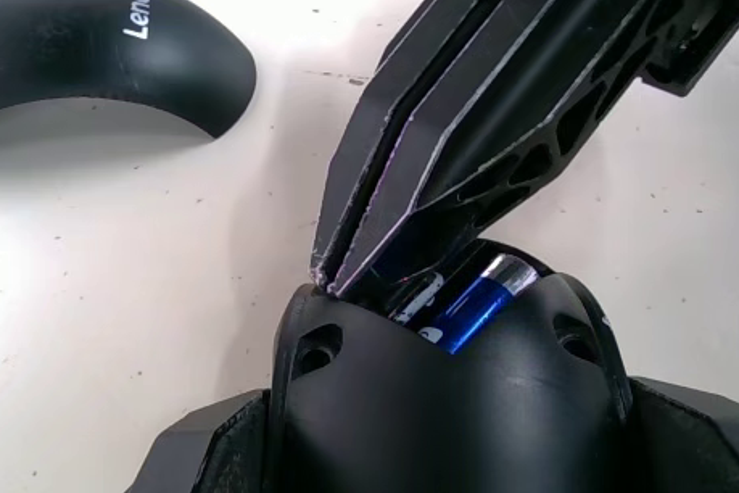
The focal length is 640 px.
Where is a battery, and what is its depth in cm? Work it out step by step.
Position in the image: (507, 276)
Edges: (437, 344), (523, 261)
Size in the image = √((523 − 437)² + (344 − 261)²) = 120 px
Actual size ≈ 1.8 cm
Distance = focal length × actual size / size in the image = 640 × 1.8 / 120 = 9.6 cm
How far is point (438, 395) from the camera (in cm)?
8.9
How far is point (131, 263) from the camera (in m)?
0.14
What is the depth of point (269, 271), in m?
0.14
